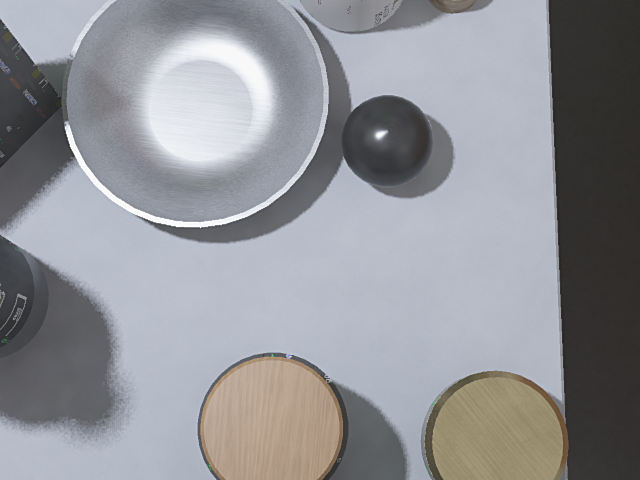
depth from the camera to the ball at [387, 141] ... 71.7cm
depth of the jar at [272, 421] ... 64.8cm
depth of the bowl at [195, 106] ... 77.3cm
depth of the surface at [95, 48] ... 75.5cm
